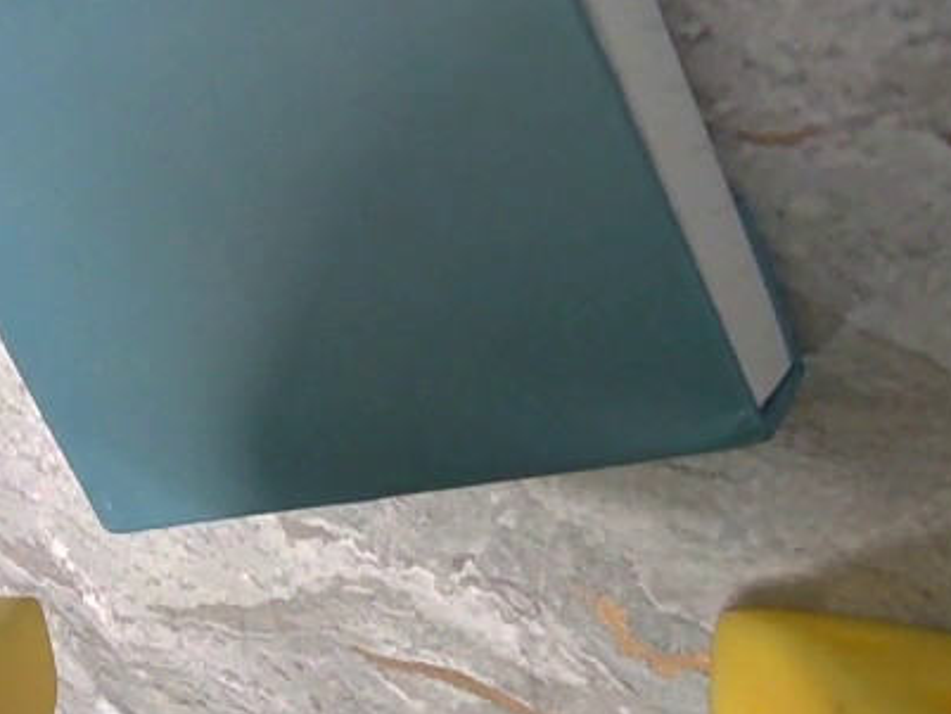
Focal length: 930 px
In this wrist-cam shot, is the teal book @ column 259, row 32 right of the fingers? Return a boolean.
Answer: False
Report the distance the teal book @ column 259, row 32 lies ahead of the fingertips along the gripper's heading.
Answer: 1.2 cm.
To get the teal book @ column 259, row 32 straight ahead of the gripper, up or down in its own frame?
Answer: Up.
